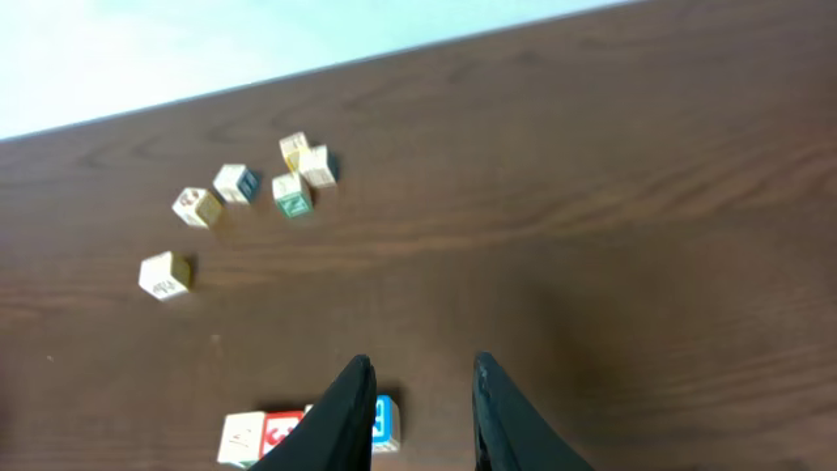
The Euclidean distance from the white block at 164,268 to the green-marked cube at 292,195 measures 0.137 metres.
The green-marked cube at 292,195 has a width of 0.035 metres.
